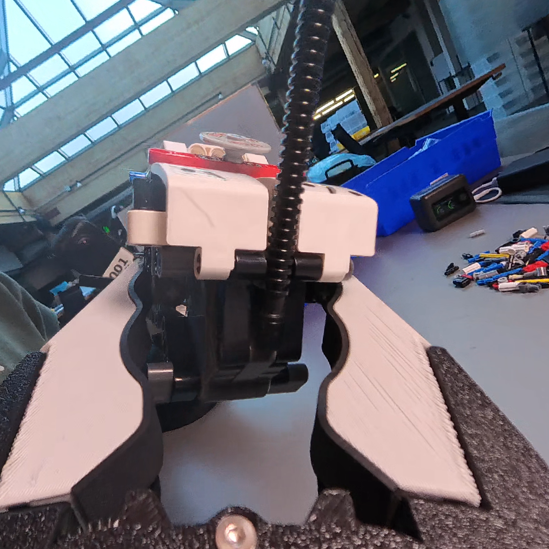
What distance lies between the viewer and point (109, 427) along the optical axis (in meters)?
0.067

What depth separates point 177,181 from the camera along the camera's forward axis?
9.0 centimetres

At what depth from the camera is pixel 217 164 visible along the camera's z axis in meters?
0.117

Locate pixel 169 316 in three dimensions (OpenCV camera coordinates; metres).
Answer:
(-0.035, 0.014, 0.117)

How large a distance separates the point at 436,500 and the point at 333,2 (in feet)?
0.359

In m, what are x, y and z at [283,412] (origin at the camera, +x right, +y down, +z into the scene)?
(0.006, 0.131, 0.343)

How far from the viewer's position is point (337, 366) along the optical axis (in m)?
0.089

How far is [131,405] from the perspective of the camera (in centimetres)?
7.2

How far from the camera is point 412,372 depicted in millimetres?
87

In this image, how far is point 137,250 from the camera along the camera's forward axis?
0.378 metres

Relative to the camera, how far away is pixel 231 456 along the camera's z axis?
0.317 m

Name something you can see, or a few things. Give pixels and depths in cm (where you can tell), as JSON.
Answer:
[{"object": "grey table", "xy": [516, 407], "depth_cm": 23.4}, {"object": "black ribbed hose", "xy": [301, 105], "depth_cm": 9.7}, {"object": "blue bin", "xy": [435, 172]}]
